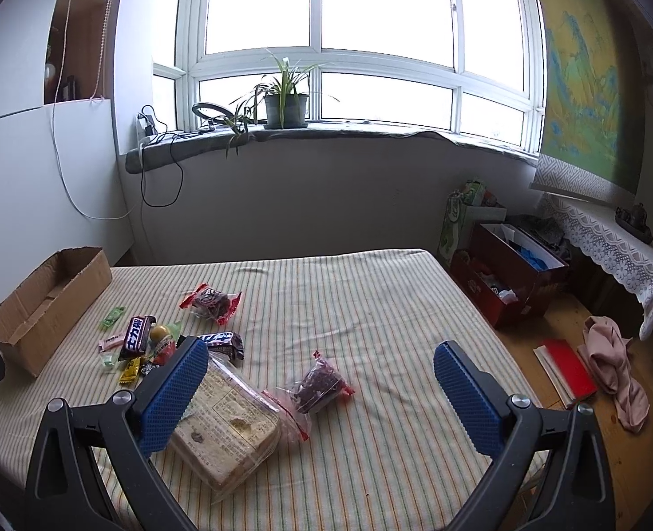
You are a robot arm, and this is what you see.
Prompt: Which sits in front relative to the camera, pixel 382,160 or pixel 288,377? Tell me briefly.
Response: That would be pixel 288,377.

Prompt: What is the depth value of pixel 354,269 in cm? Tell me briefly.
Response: It's 44 cm away.

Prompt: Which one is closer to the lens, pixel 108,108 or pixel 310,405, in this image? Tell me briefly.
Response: Closer: pixel 310,405

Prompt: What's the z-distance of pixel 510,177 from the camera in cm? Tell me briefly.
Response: About 84 cm.

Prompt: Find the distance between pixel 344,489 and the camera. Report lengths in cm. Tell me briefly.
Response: It's about 16 cm away.

